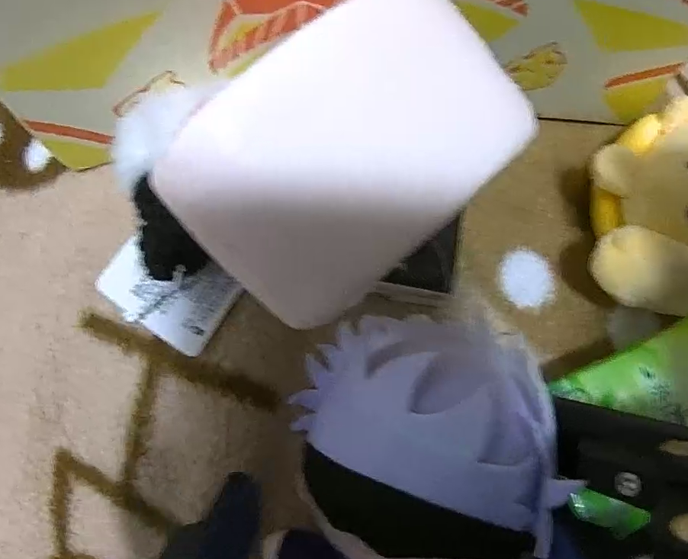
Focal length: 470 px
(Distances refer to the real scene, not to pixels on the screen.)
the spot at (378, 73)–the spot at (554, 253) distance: 10.4 cm
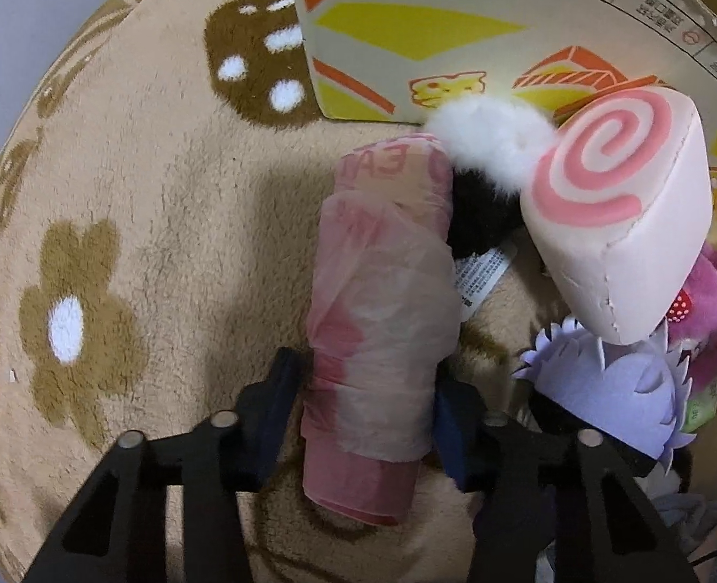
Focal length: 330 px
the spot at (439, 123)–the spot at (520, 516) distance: 11.1 cm
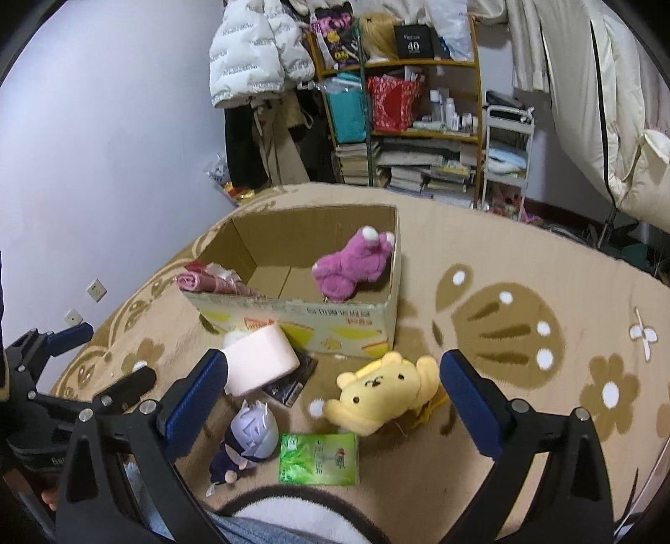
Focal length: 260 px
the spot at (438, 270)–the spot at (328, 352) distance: 19.9 cm
